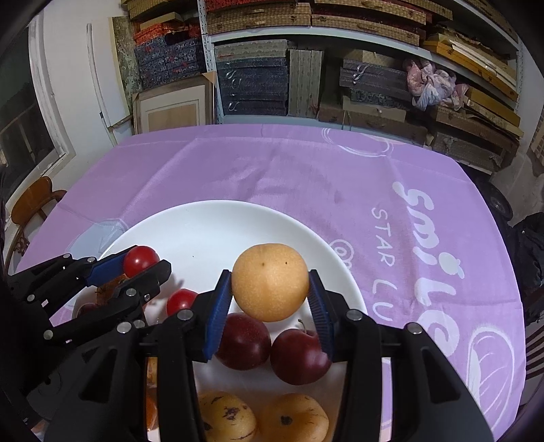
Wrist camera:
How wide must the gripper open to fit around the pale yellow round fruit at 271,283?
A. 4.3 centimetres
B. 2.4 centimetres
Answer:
A
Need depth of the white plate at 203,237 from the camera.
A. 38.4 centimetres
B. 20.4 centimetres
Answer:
B
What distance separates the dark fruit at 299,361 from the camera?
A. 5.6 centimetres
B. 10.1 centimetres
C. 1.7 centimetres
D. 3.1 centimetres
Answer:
B
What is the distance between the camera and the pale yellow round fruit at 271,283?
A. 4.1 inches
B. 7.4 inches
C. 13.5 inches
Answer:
A
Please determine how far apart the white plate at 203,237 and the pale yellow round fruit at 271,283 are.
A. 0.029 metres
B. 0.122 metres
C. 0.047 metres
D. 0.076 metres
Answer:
B
